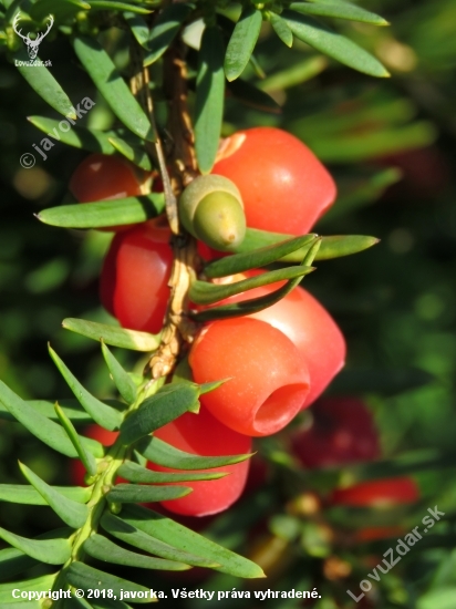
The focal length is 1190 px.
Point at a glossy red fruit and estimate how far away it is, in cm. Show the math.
Pixel: (303, 332)
Edge pixels: (256, 270), (337, 373)
Apparent size = sqrt((337 - 256)^2 + (373 - 270)^2) = 131 px
Real size ≈ 1.2 cm
Distance = focal length * real size / apparent size = 1190 * 1.2 / 131 = 10.9 cm
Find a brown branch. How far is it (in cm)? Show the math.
Pixel: (174, 187)
Edge pixels: (171, 51), (171, 370)
Apparent size = 370 - 51 = 319 px
Real size ≈ 2.9 cm
Distance = focal length * real size / apparent size = 1190 * 2.9 / 319 = 10.8 cm
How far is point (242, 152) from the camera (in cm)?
10.8
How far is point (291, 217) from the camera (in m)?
0.11
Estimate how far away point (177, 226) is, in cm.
10.7
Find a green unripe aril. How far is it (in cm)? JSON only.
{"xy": [214, 212], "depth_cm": 9.9}
